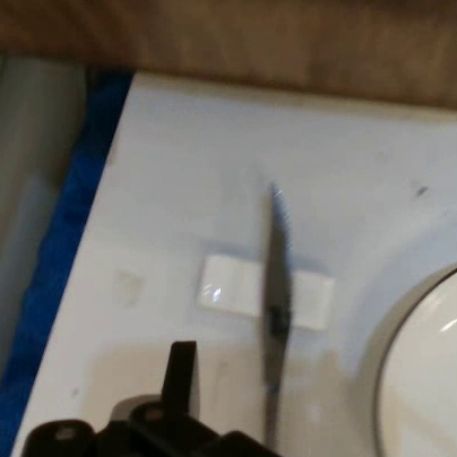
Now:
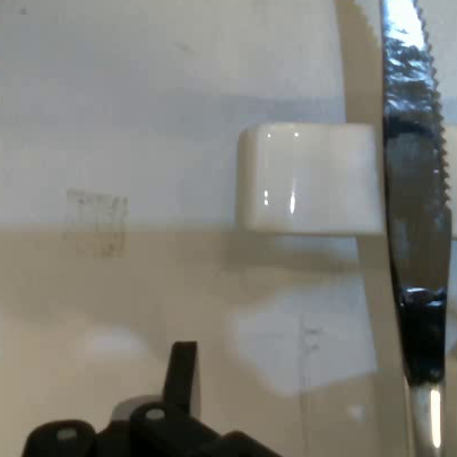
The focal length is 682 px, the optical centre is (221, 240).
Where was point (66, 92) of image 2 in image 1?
[126, 222]
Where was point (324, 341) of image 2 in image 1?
[227, 370]
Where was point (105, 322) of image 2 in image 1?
[120, 340]
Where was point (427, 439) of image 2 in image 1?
[263, 426]
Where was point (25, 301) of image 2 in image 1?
[83, 322]
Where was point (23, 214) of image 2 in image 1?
[92, 278]
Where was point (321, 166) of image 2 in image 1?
[235, 278]
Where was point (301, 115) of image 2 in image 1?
[236, 252]
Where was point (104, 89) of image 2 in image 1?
[144, 224]
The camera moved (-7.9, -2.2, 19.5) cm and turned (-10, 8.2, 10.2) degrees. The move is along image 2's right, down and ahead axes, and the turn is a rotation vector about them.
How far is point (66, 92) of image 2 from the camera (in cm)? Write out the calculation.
In image 1: (126, 222)
Lens distortion: small
Without the rotation = (126, 222) rotated by (10, -8.2, -10.2) degrees = (9, 126)
Disparity in x = 9 − 66 = -57 px
Pixels from centre = 9 − 221 = -212 px
Depth = (focal length × move right − pixels from centre × move ahead) / disparity = (682 × (-7.9) − (-212) × 19.5) / (-57) = (-5387.8 − (-4134)) / (-57) = -1253.8 / (-57) = 22.0 cm
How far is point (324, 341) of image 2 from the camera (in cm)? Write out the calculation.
In image 1: (227, 370)
Lens distortion: small
Without the rotation = (227, 370) rotated by (10, -8.2, -10.2) degrees = (142, 256)
Disparity in x = 142 − 324 = -182 px
Pixels from centre = 142 − 221 = -79 px
Depth = (focal length × move right − pixels from centre × move ahead) / disparity = (682 × (-7.9) − (-79) × 19.5) / (-182) = (-5387.8 − (-1540.5)) / (-182) = -3847.3 / (-182) = 21.1 cm
